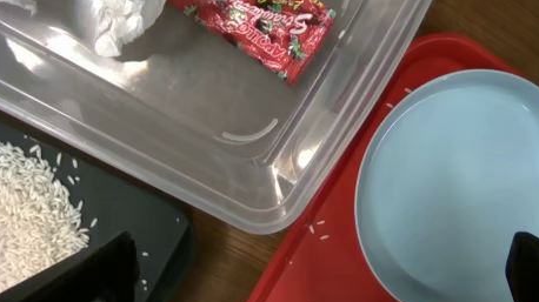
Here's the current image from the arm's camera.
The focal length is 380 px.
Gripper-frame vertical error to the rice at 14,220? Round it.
The gripper's vertical error to the rice at 14,220, expressed in its own frame, is 4 in down.
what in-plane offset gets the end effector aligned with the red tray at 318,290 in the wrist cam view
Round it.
Getting the TCP in line with the red tray at 318,290 takes 0 in to the left and 6 in down.
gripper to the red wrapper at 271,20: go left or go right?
To reach the red wrapper at 271,20, the hand has to go left.
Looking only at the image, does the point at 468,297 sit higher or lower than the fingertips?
The point at 468,297 is lower in the image.
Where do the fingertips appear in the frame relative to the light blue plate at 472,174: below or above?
The fingertips appear below the light blue plate at 472,174 in the frame.
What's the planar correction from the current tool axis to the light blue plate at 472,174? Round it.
To center the light blue plate at 472,174 on the tool axis, the gripper moves 4 in to the right and 4 in down.
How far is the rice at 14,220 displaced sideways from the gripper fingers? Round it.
To be in line with the rice at 14,220, the fingertips should slide 8 in to the left.
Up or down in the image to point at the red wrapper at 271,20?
Aiming the end effector at the red wrapper at 271,20 requires, in the camera image, a move up.
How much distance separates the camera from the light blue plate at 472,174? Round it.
From the lens, the light blue plate at 472,174 is about 12 in away.
